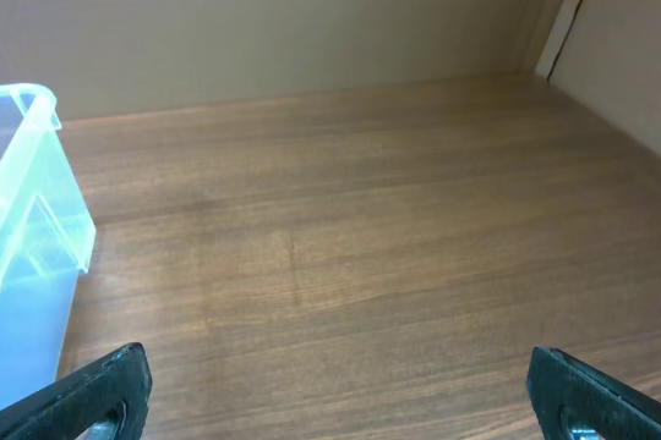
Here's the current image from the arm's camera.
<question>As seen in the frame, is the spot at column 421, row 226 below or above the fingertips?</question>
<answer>above</answer>
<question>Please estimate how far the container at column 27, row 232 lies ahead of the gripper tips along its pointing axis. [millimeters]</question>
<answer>162 millimeters</answer>
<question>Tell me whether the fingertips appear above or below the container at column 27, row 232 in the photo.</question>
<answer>below</answer>
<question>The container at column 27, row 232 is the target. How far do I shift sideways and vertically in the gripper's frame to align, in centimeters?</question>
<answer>21.7 centimeters to the left; 4.7 centimeters down</answer>
